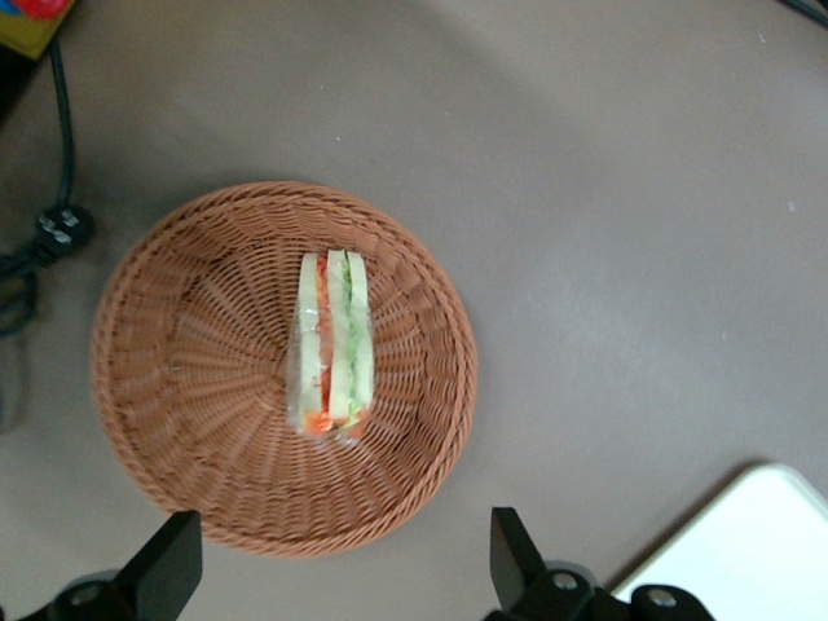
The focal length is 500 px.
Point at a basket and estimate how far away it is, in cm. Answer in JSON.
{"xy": [168, 390], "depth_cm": 40.7}
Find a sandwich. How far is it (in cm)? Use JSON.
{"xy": [331, 342], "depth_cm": 32.6}
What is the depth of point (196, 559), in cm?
13.8
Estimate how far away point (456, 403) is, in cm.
38.4
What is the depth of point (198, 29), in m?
0.392
